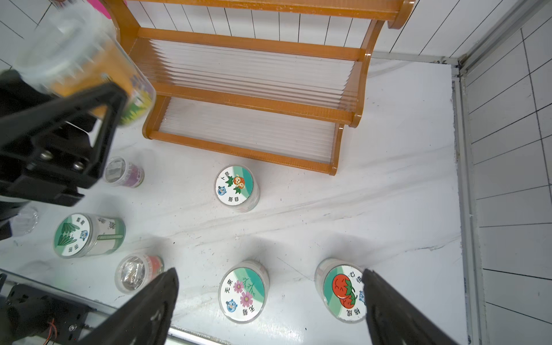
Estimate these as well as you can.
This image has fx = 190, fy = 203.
What's the remaining forward stroke to the seed container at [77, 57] in cm?
around 9.5 centimetres
gap between jaw tips and the tomato-lidded jar at [340, 291] in cm?
around 28.2 centimetres
Determine the left-right offset of the seed container from the fingertips. [cm]
left by 13.9 centimetres
Tell me whether the jaws would still fall short of the flower-lidded jar at [243, 291] once pushed 20 centimetres along their axis.
no
The flower-lidded jar at [243, 291]: lateral and vertical shift needed to align the TCP in cm?
left by 4.3 centimetres; down by 22.5 centimetres
Up or down in my own frame, to aim at the seed container?
up
